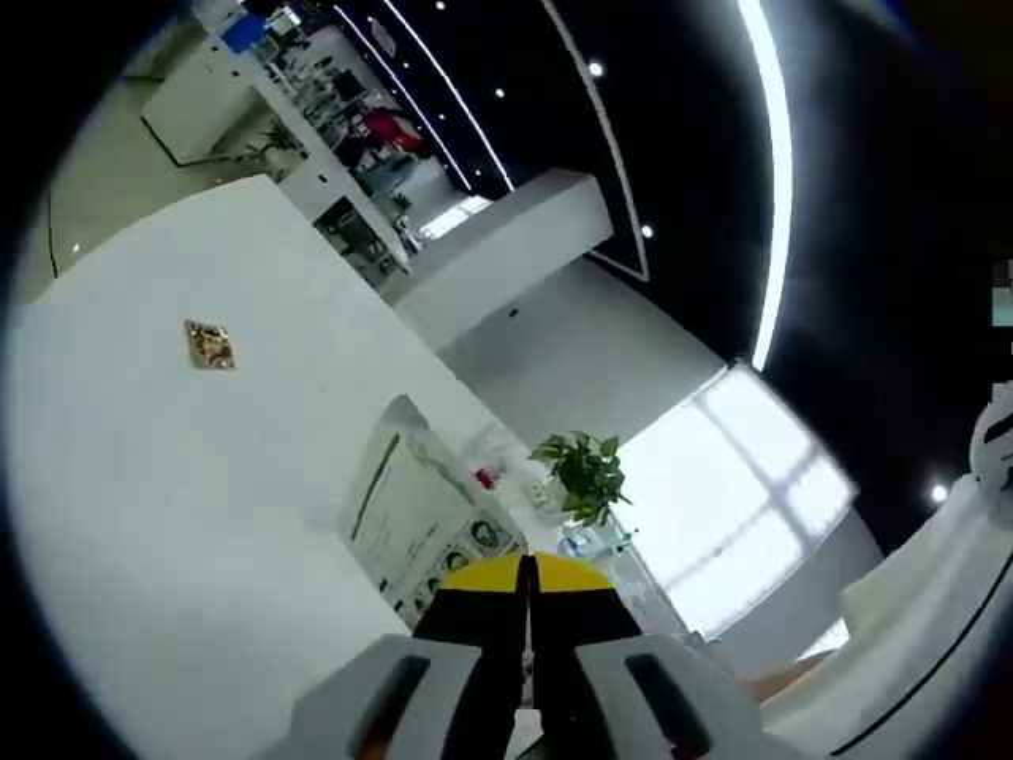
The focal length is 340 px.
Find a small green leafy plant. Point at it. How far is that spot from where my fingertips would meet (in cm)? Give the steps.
Where the fingertips would meet: pixel (514, 529), depth ≈ 12.4 cm
Small green leafy plant: pixel (586, 463), depth ≈ 110.7 cm
Forward = object depth - fingertip depth = 110.7 - 12.4 = 98.3 cm
Right of the fingertips ≈ 22.3 cm
Down from the fingertips ≈ 16.1 cm
Distance = √(forward² + right² + down²) = √(98.3² + 22.3² + 16.1²) = 102.1 cm
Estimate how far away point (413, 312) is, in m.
2.642
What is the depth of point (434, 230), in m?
4.825
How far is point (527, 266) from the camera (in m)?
2.798
